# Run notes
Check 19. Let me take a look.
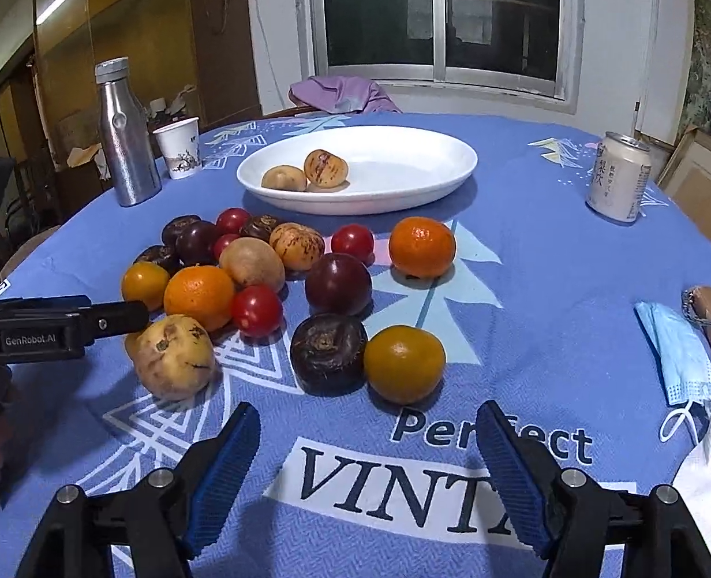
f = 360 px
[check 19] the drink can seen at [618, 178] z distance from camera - 28 cm.
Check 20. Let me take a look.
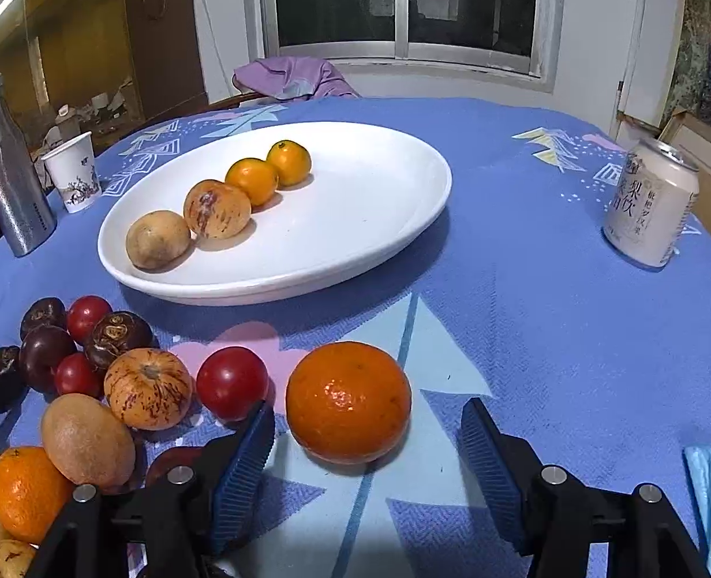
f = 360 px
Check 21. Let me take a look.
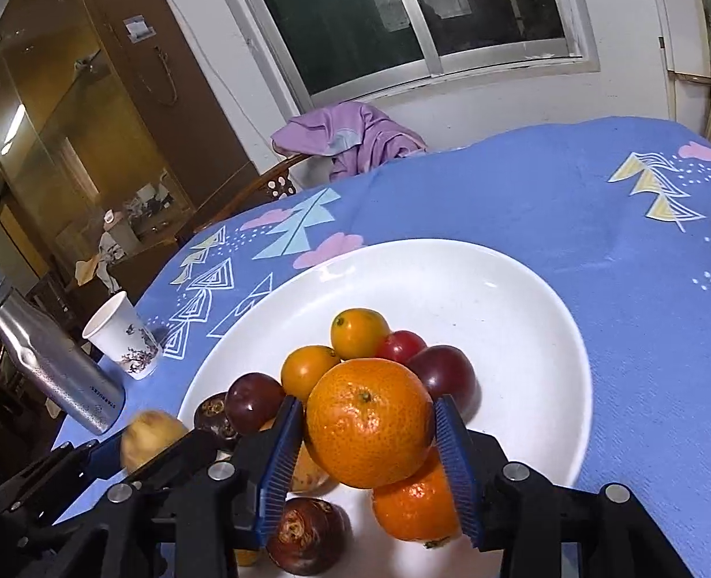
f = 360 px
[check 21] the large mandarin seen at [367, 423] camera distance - 10 cm.
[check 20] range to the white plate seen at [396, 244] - 17 cm.
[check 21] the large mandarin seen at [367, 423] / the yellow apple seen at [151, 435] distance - 13 cm.
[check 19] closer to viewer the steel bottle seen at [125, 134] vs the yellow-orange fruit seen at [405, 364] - The yellow-orange fruit.
